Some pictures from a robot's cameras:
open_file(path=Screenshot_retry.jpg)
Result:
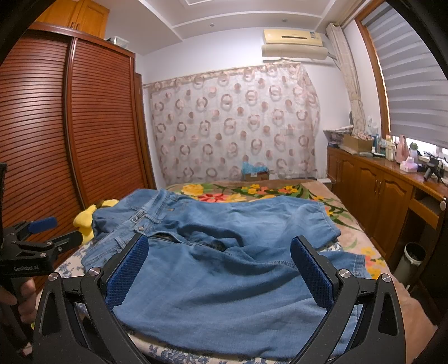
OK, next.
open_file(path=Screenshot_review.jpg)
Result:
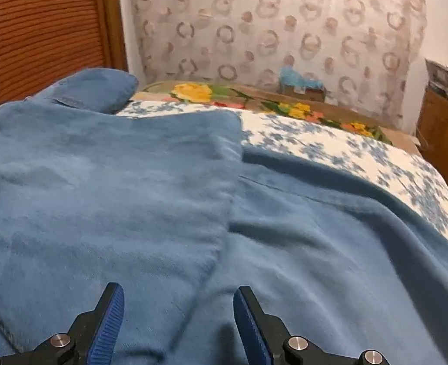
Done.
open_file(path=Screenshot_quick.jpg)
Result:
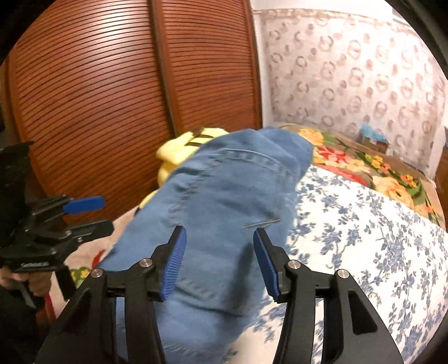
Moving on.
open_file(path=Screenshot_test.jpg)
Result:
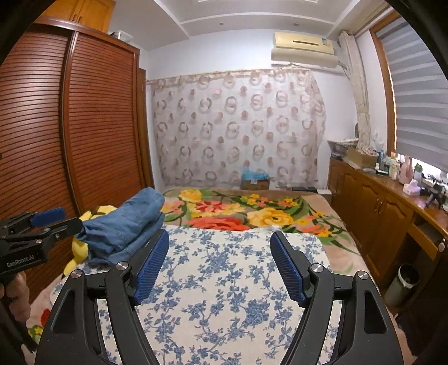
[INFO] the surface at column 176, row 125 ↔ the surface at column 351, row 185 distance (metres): 2.22
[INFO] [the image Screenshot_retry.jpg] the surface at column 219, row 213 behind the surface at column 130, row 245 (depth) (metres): 0.39
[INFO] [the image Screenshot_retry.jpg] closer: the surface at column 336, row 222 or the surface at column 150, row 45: surface at column 336, row 222
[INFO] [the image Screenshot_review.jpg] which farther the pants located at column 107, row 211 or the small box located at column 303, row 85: small box
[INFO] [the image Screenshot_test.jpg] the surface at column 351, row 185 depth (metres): 1.40
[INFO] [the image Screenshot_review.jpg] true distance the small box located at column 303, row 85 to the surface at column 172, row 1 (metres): 1.17
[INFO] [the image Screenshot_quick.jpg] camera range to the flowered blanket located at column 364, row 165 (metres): 0.78
